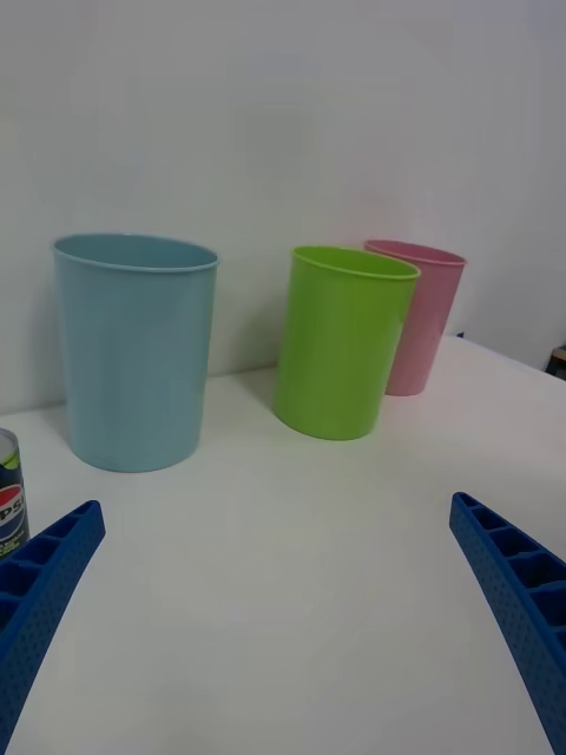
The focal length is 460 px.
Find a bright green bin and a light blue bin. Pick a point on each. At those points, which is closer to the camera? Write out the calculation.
Bright green bin: pixel (342, 328), depth ≈ 54.3 cm
Light blue bin: pixel (135, 334), depth ≈ 42.2 cm
Comparison: 42.2 < 54.3
Closer: light blue bin
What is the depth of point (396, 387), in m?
0.749
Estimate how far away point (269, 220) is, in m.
0.650
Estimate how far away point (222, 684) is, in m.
0.297
